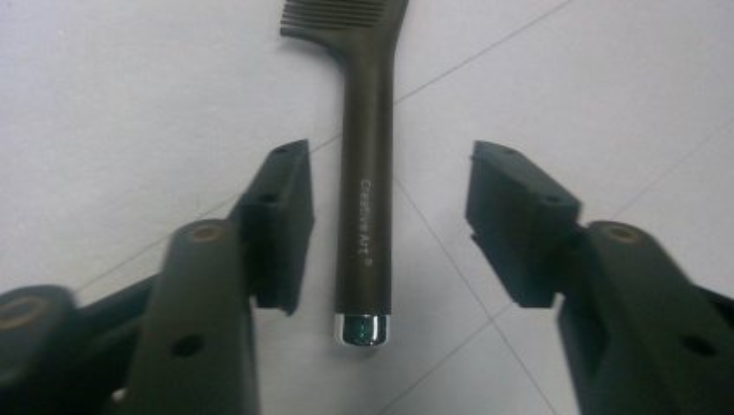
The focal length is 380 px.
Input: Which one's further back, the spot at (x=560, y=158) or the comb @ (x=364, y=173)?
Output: The spot at (x=560, y=158).
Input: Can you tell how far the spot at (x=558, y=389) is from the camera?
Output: 14.7cm.
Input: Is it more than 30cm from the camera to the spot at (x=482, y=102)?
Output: No.
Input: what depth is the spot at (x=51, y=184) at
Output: 12.7cm.
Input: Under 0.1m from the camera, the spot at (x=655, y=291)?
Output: Yes.
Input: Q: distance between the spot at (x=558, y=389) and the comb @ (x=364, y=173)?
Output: 11.4cm.
